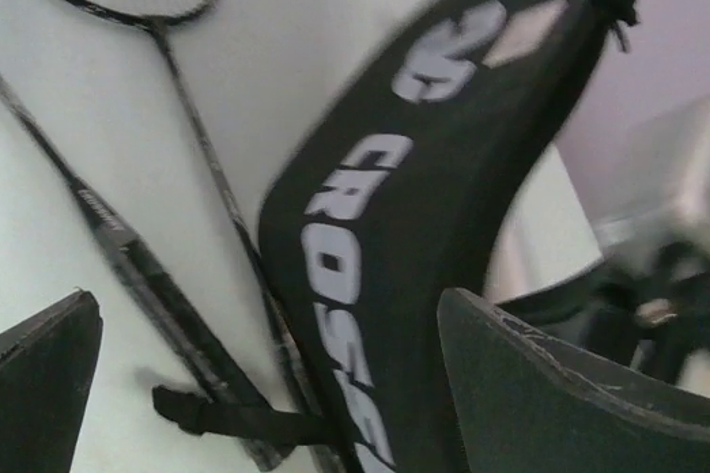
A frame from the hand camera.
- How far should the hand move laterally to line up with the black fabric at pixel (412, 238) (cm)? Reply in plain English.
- The off-center distance of the black fabric at pixel (412, 238) from the gripper centerline is 6.8 cm right.
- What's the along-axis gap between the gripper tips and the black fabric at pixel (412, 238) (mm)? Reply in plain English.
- Moving straight along its axis, the tool tip reaches the level of the black fabric at pixel (412, 238) after 91 mm.
